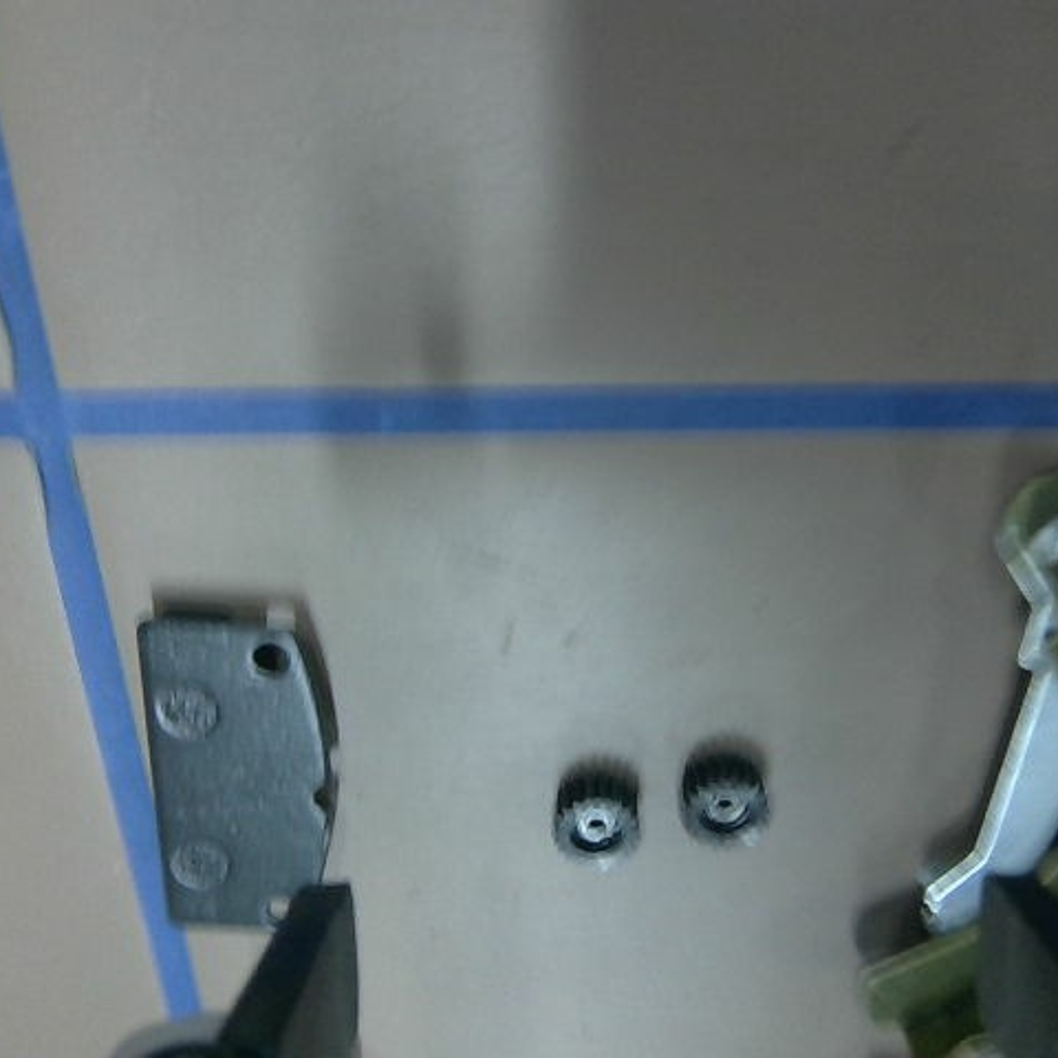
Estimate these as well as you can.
**Question:** I'm about to grab the small black toothed bearing gear located at x=724, y=792. How wide is it? [centimetres]
**Answer:** 2.0

